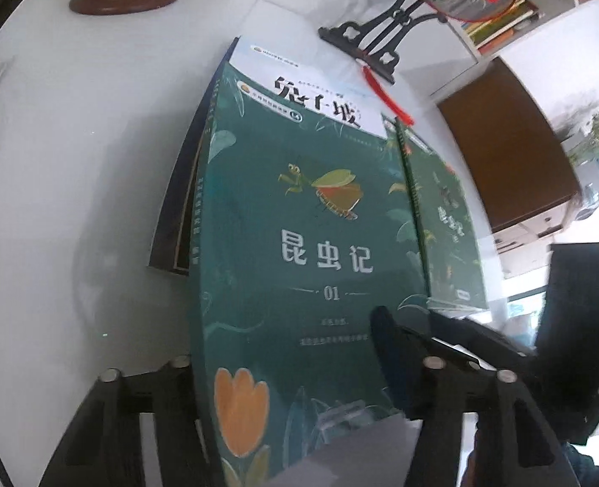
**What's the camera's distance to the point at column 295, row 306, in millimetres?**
It's roughly 118 mm from the lens.

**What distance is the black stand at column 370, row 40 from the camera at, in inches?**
Somewhere near 12.7 in.

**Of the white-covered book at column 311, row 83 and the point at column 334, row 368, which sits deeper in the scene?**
the white-covered book at column 311, row 83

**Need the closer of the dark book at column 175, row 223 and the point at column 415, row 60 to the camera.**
The dark book at column 175, row 223, I think.

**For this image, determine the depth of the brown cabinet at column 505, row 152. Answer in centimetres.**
I'd say 41.1 cm.

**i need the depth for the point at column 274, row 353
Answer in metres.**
Estimated at 0.103 m.

